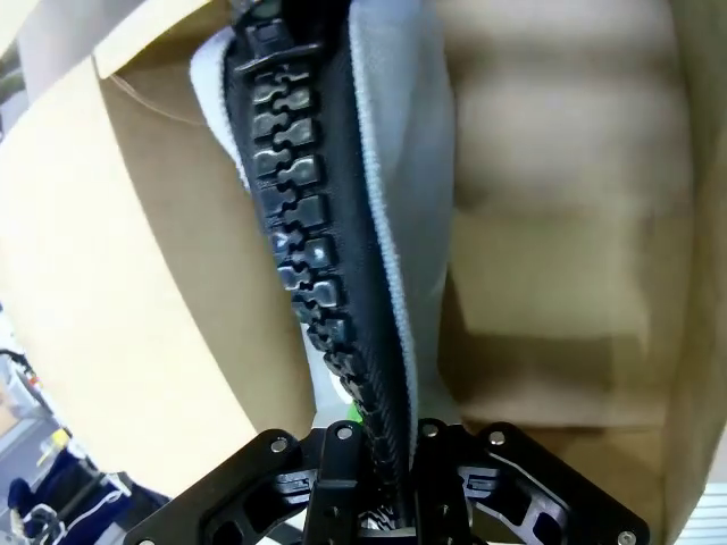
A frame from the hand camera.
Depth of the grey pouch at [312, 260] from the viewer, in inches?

3.2 in

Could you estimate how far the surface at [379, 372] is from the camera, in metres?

0.089 m

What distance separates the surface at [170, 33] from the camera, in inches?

3.9 in

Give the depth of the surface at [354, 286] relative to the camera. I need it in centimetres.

8.3 cm

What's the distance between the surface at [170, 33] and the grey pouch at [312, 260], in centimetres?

8.7 cm

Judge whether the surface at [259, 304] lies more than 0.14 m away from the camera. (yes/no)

Yes

